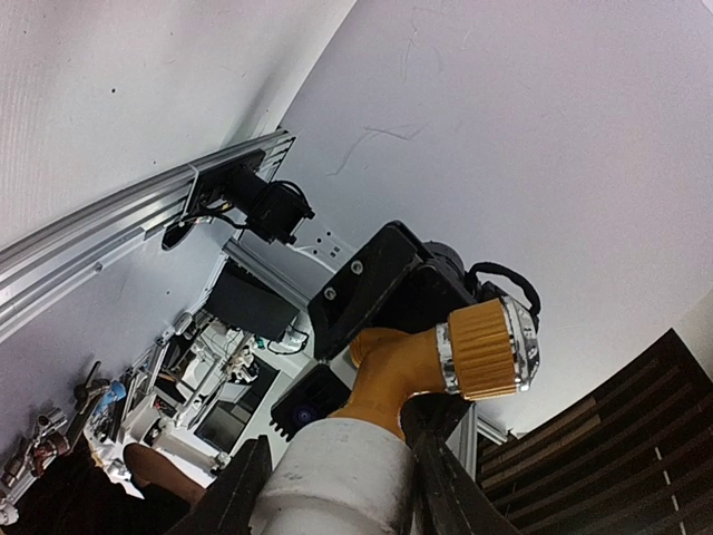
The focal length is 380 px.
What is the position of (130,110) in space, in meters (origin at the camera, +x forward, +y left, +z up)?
(0.286, 0.195, 0.135)

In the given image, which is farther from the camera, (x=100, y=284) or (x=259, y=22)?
(x=100, y=284)

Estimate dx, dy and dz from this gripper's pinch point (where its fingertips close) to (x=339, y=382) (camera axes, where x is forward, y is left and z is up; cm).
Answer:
(12.9, 0.5, -2.2)

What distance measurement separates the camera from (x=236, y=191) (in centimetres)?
57.3

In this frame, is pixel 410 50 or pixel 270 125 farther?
pixel 270 125

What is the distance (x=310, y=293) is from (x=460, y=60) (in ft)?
1.96

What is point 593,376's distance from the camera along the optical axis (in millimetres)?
775

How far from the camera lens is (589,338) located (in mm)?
735

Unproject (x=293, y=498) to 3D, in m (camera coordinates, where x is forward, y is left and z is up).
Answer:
(0.070, 0.012, -0.051)

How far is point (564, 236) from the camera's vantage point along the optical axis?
0.66 m

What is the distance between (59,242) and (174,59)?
20.0 cm

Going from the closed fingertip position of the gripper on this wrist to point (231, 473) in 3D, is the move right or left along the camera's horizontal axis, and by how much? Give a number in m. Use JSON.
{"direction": "left", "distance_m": 0.026}

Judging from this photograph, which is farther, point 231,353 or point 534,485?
point 231,353

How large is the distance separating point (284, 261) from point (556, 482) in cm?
207.2

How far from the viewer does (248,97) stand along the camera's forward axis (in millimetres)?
491

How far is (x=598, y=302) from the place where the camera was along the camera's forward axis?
0.69 m

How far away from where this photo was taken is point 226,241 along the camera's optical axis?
0.85 meters

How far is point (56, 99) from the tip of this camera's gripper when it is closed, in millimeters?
281

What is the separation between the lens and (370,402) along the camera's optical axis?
0.11 metres

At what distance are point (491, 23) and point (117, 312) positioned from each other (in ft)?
2.54

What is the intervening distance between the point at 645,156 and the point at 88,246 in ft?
2.88

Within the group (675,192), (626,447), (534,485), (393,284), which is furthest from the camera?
(534,485)

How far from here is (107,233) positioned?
35.7 cm

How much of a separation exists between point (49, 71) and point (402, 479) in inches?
11.34

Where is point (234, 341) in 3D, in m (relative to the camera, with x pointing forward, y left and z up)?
(2.983, 0.929, -0.663)

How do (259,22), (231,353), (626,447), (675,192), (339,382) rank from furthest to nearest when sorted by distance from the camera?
1. (231,353)
2. (626,447)
3. (675,192)
4. (259,22)
5. (339,382)

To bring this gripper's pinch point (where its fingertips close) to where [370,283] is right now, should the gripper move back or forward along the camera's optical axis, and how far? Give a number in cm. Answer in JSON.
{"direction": "forward", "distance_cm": 7.0}
